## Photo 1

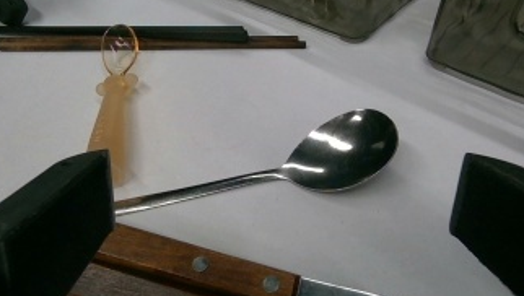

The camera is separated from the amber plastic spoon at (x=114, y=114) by 19.2 centimeters.
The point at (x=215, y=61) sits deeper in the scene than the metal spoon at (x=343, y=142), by 7.7 centimeters.
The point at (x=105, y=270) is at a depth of 13.3 centimeters.
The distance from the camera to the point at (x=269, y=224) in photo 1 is 15.0 centimeters.
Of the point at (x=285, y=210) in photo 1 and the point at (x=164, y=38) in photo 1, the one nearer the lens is the point at (x=285, y=210) in photo 1.
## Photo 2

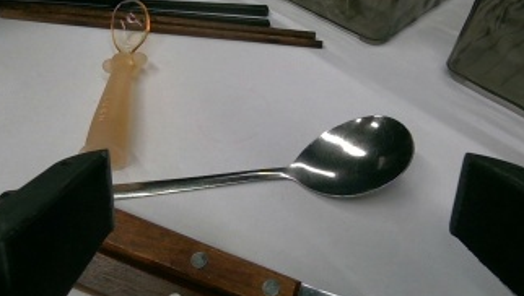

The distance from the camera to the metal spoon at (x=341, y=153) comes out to 14.9 centimeters.
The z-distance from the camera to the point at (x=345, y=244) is 14.0 centimeters.
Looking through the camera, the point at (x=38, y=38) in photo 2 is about 24.2 centimeters away.
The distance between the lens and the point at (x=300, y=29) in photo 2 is 22.0 centimeters.
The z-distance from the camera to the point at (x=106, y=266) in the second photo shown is 12.7 centimeters.
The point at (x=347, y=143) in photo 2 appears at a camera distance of 14.9 centimeters.
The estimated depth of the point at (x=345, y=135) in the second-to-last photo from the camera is 15.2 centimeters.
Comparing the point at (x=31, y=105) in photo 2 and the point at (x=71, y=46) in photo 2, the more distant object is the point at (x=71, y=46) in photo 2.
